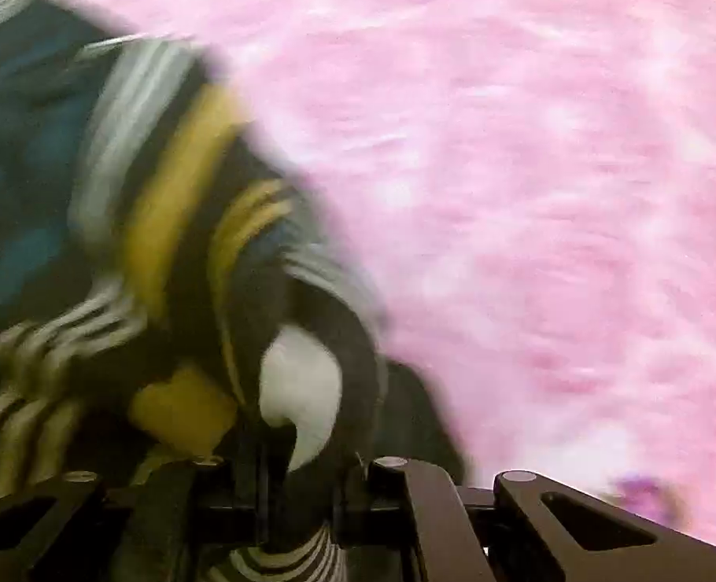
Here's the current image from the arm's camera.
(1) Quick sanity check: the surface at (394, 323) more than 16 cm out from the camera? (Y/N)
Solution: Y
(2) Does the gap between the lens and the surface at (359, 94) exceed 50 cm? (Y/N)
Solution: N
(3) The surface at (647, 412) — depth? Tell me briefly.
Solution: Roughly 25.5 cm.
(4) Which of the surface at (434, 314) and the surface at (648, 5) is the camera farther from? Tell me briefly.
Solution: the surface at (648, 5)
(5) Find the distance between the surface at (468, 150) and the surface at (394, 323). Tell me briefly.
Solution: Looks like 11.3 cm.
